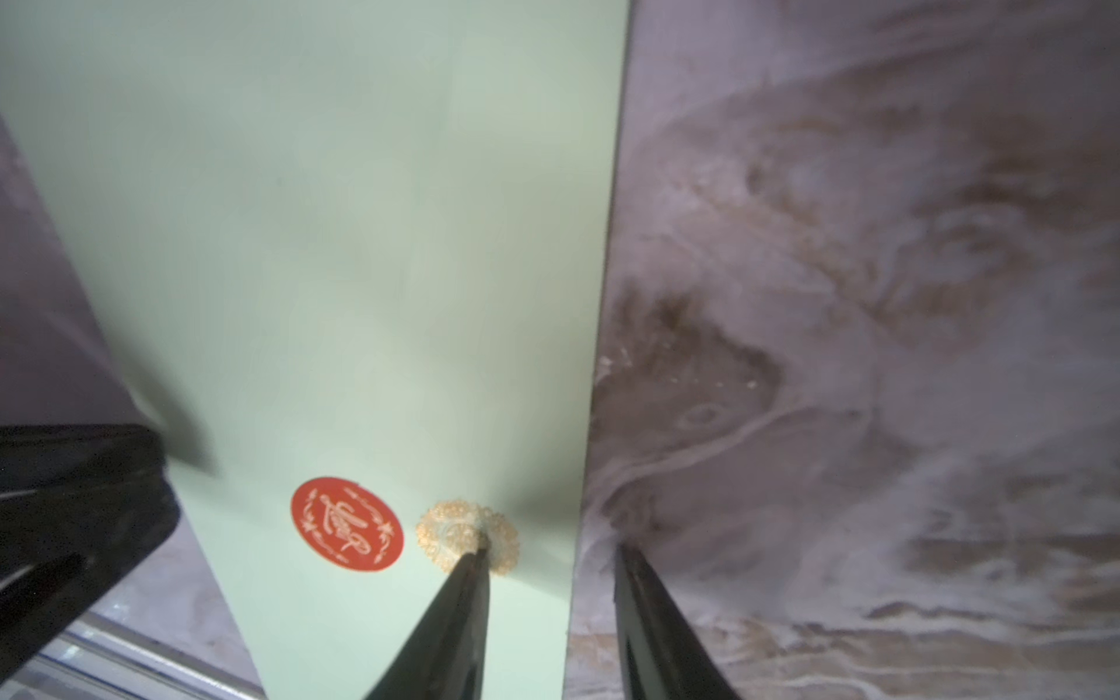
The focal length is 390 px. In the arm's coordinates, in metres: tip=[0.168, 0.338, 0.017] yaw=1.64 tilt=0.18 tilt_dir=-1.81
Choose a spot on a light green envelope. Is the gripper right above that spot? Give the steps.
Light green envelope: pixel (324, 181)
Going straight down, the gripper lands at: (555, 565)
Offset right in the picture ≈ -0.039 m
Offset up in the picture ≈ 0.082 m
Picture right, in the arm's axes = (cos(yaw), sin(yaw)) = (cos(1.64), sin(1.64)) = (-0.069, 0.998)
Picture up, in the arm's axes = (-sin(yaw), cos(yaw)) = (-0.998, -0.069)
Move = offset right · picture right + offset up · picture up = -0.039 · (-0.069, 0.998) + 0.082 · (-0.998, -0.069) = (-0.079, -0.045) m
Target = tip + move = (0.168, 0.338) + (-0.079, -0.045) = (0.089, 0.293) m
Length of the move = √((-0.079)² + (-0.045)²) = 0.091 m
Lined up (within 0.02 m)? 0.091 ≥ 0.02, so no
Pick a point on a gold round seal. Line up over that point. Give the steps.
Gold round seal: pixel (457, 526)
Going straight down, the gripper lands at: (555, 565)
Offset right in the picture ≈ -0.024 m
Offset up in the picture ≈ 0.009 m
Picture right, in the arm's axes = (cos(yaw), sin(yaw)) = (cos(1.64), sin(1.64)) = (-0.069, 0.998)
Picture up, in the arm's axes = (-sin(yaw), cos(yaw)) = (-0.998, -0.069)
Move = offset right · picture right + offset up · picture up = -0.024 · (-0.069, 0.998) + 0.009 · (-0.998, -0.069) = (-0.007, -0.025) m
Target = tip + move = (0.168, 0.338) + (-0.007, -0.025) = (0.161, 0.313) m
Length of the move = √((-0.007)² + (-0.025)²) = 0.026 m
Already lined up (within 0.02 m)? 0.026 ≥ 0.02, so no
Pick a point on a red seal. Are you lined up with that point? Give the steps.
Red seal: pixel (347, 523)
Going straight down, the gripper lands at: (555, 565)
Offset right in the picture ≈ -0.054 m
Offset up in the picture ≈ 0.006 m
Picture right, in the arm's axes = (cos(yaw), sin(yaw)) = (cos(1.64), sin(1.64)) = (-0.069, 0.998)
Picture up, in the arm's axes = (-sin(yaw), cos(yaw)) = (-0.998, -0.069)
Move = offset right · picture right + offset up · picture up = -0.054 · (-0.069, 0.998) + 0.006 · (-0.998, -0.069) = (-0.002, -0.054) m
Target = tip + move = (0.168, 0.338) + (-0.002, -0.054) = (0.166, 0.284) m
Length of the move = √((-0.002)² + (-0.054)²) = 0.054 m
Lined up (within 0.02 m)? 0.054 ≥ 0.02, so no
